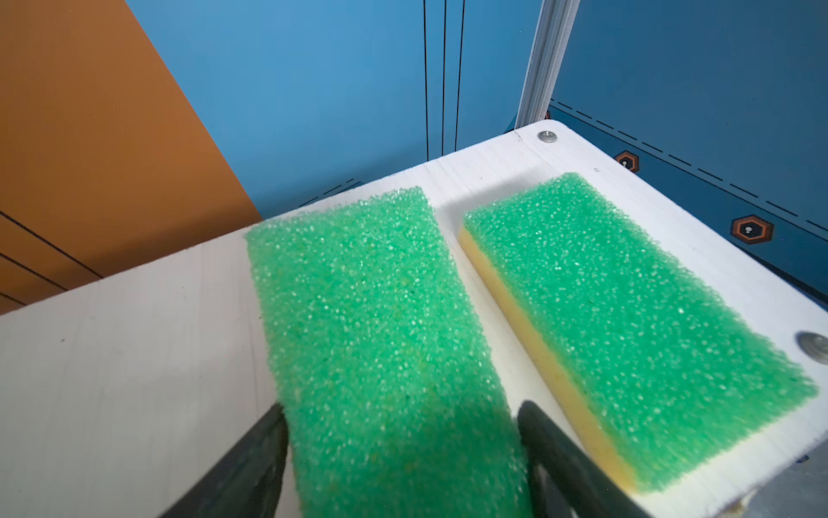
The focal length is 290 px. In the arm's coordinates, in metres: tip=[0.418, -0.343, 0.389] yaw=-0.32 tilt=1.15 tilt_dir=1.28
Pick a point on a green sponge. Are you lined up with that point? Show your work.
Green sponge: pixel (381, 336)
Going straight down, the gripper lands at: (401, 421)
Offset right in the picture ~ -0.006 m
Offset up in the picture ~ 0.022 m
Picture right, in the arm's axes = (cos(yaw), sin(yaw)) = (cos(-0.32), sin(-0.32)) = (0.949, -0.315)
Picture up, in the arm's axes = (-sin(yaw), cos(yaw)) = (0.315, 0.949)
Move = offset right * picture right + offset up * picture up = -0.006 * (0.949, -0.315) + 0.022 * (0.315, 0.949) = (0.001, 0.023) m
Goal = tip + move = (0.418, -0.343) + (0.001, 0.023) = (0.419, -0.320) m
Distance to move = sqrt(0.001**2 + 0.023**2) = 0.023 m
Lined up (within 0.02 m)? 0.023 >= 0.02, so no
